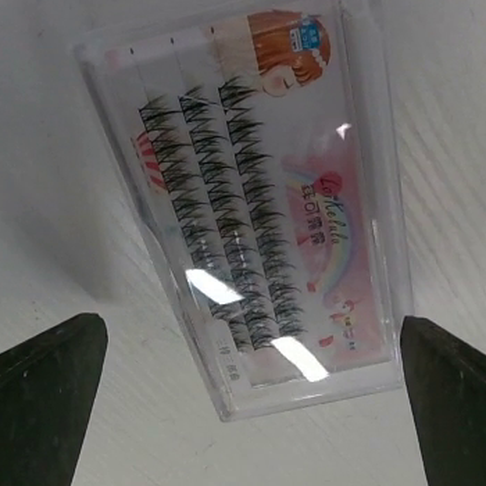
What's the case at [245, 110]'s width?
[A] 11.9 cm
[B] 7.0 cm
B
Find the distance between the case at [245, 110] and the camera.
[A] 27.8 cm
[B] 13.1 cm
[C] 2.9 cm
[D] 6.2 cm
B
